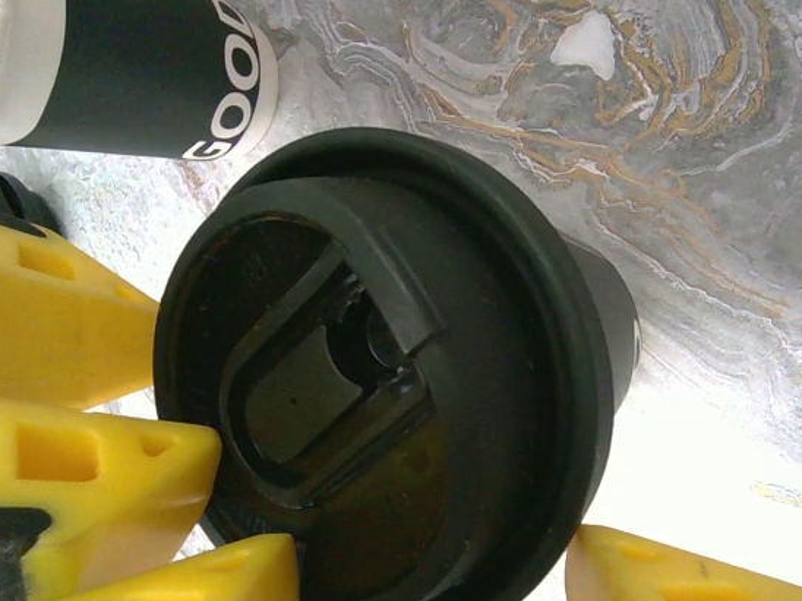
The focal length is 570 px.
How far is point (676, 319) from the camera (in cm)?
17.3
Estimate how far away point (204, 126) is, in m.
0.22
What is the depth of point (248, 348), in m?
0.10
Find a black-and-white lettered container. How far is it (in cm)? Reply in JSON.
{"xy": [117, 60], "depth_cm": 17.6}
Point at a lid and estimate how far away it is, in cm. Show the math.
Location: (379, 383)
Edge pixels: (196, 230), (575, 529)
Size in pixels = √((575 − 196)² + (529 − 230)²) = 483 px
Real size ≈ 7.9 cm
Depth = focal length × real size ÷ size in pixels = 570 × 7.9 ÷ 483 = 9.3 cm
